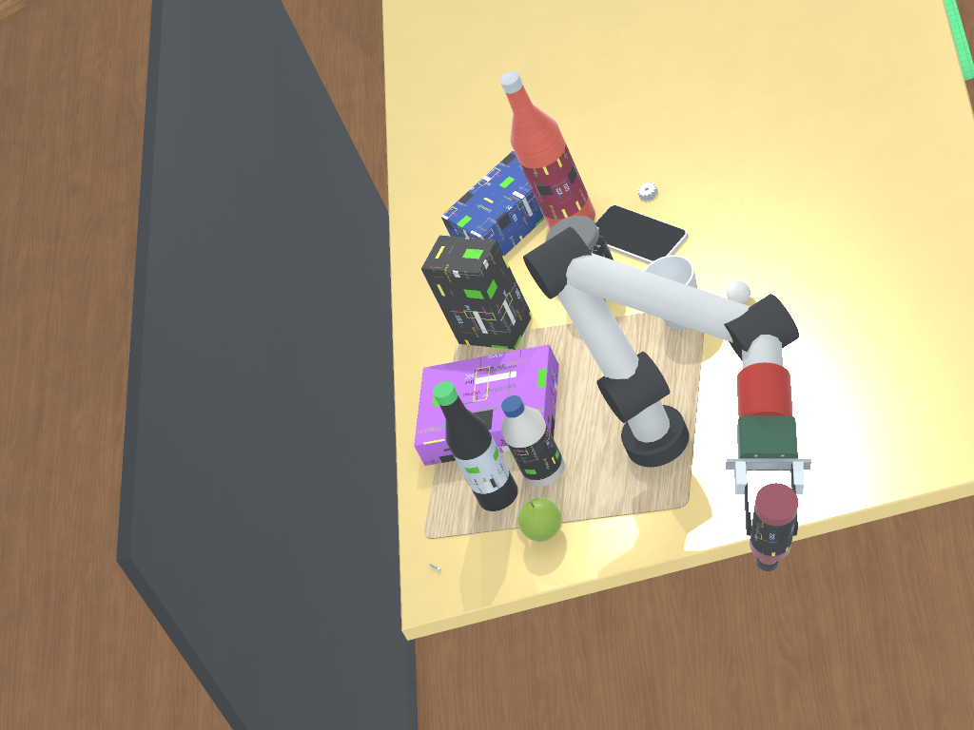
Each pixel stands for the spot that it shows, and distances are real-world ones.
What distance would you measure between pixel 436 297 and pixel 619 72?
60.5 centimetres

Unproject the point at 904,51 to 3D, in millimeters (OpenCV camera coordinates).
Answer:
(645, -485, 4283)

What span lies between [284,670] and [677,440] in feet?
2.491

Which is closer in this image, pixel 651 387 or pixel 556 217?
pixel 651 387

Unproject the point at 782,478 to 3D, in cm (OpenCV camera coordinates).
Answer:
(40.4, 15.5, 378.3)

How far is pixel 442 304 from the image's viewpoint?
13.481ft

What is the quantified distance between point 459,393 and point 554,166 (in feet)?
1.272

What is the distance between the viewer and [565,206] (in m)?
4.211

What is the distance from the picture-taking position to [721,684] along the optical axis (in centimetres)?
468.7

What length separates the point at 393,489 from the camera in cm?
512.3

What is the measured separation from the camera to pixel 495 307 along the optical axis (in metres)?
4.061

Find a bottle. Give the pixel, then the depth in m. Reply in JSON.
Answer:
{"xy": [476, 451], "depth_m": 3.831}

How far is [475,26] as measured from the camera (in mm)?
4689

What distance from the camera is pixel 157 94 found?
4360 millimetres

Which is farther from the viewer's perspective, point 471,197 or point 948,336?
point 471,197

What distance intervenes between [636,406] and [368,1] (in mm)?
2734

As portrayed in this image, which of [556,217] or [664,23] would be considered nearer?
[556,217]

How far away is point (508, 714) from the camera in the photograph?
4799mm
